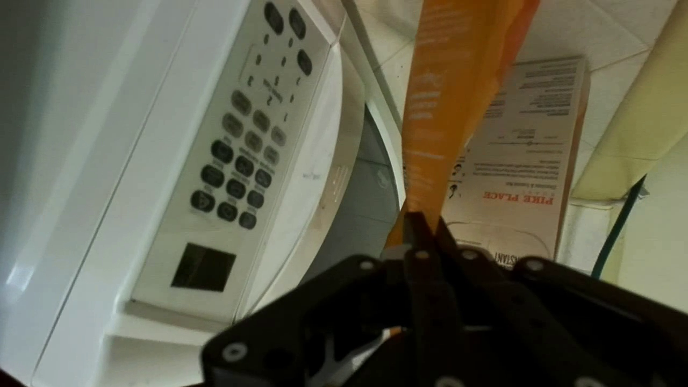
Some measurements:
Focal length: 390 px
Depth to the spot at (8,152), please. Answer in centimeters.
18.2 cm from the camera.
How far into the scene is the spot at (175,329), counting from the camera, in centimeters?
It's about 17.0 cm away.
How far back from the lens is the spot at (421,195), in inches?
About 6.5 in.
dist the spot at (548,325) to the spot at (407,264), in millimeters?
Roughly 44 mm in a straight line.
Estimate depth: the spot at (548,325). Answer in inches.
It's about 3.4 in away.
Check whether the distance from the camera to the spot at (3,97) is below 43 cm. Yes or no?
yes
